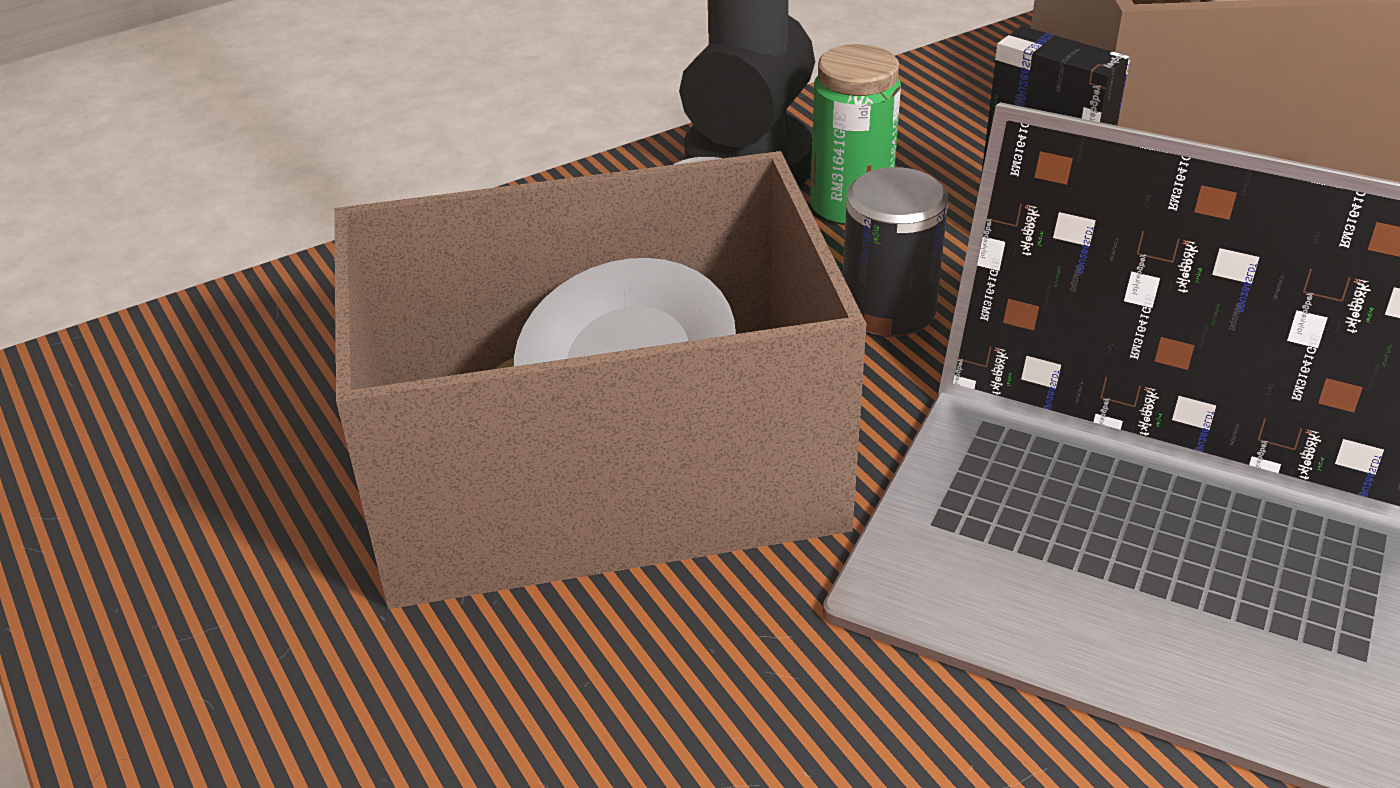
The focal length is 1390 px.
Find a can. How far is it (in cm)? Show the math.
Pixel: (895, 248)
Endpoints: (890, 336), (898, 167)
Size in the image = sqrt((898 - 890)**2 + (336 - 167)**2) = 169 px
Physical size ~ 12.7 cm
Depth = focal length * physical size / size in the image = 1390 * 12.7 / 169 = 104.5 cm
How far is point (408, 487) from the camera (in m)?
0.808
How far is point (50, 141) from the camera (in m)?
2.581
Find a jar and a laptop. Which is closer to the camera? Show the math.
Jar: pixel (852, 122), depth ~ 111.7 cm
Laptop: pixel (1163, 452), depth ~ 94.2 cm
Depths: 94.2 < 111.7
Answer: laptop
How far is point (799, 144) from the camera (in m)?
1.223
